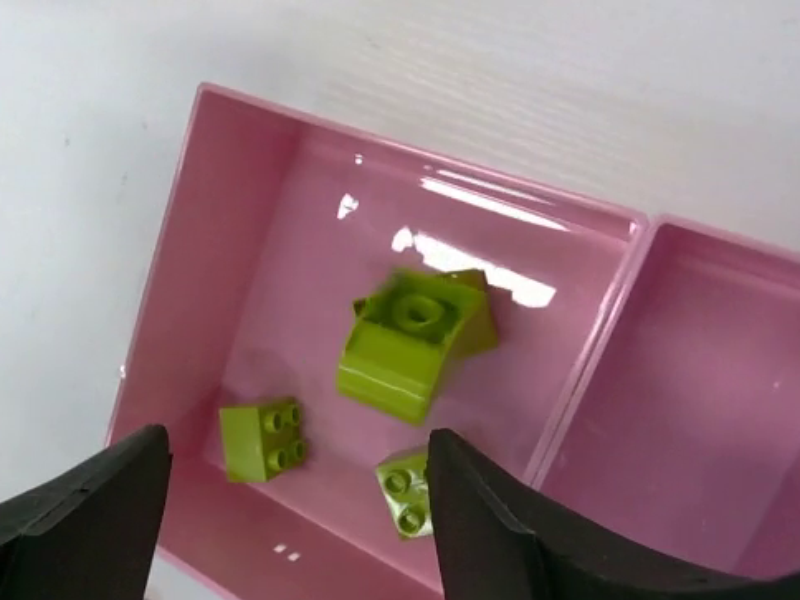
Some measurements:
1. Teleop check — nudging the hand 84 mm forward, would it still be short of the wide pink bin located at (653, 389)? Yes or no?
No
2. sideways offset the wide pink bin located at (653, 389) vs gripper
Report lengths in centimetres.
Approximately 12.4 cm to the right.
